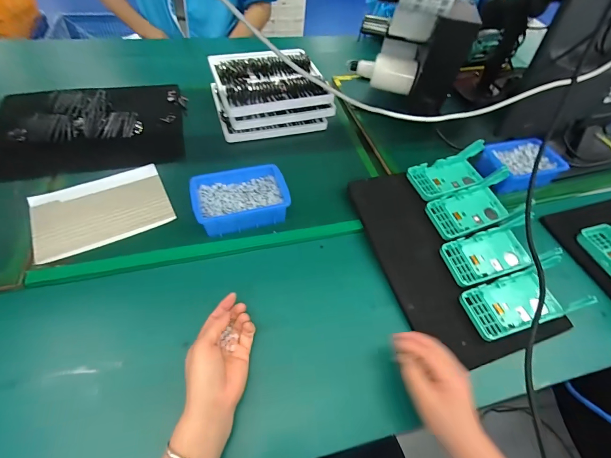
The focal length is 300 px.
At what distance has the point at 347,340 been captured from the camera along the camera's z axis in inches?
18.20

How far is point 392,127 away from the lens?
695 mm

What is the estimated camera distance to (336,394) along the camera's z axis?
1.425ft

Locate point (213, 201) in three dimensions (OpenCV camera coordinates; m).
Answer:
(-0.150, -0.045, 0.489)

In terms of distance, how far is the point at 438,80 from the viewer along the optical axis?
0.641 m

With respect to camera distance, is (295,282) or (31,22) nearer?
(295,282)

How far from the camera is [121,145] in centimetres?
57.8

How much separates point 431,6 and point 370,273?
45.0cm

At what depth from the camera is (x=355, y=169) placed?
607 millimetres

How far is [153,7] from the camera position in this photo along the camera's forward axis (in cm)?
95.8

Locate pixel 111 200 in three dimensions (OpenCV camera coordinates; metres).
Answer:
(-0.338, -0.050, 0.524)

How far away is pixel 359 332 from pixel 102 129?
59.8 centimetres

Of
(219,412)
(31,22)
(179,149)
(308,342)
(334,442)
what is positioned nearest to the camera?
(219,412)

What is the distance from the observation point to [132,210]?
0.522 meters

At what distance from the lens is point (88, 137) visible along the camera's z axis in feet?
1.852

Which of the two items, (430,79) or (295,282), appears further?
(430,79)

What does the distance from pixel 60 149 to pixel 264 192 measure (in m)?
0.391

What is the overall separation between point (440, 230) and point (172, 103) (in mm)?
621

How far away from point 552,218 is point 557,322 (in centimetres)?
21.3

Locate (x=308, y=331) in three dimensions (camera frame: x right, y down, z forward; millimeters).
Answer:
(4, 161, 475)

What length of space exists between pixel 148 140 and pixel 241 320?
1.409ft

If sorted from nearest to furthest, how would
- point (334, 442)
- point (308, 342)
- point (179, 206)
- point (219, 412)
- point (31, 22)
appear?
1. point (219, 412)
2. point (334, 442)
3. point (308, 342)
4. point (179, 206)
5. point (31, 22)

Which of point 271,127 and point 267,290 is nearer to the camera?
point 267,290
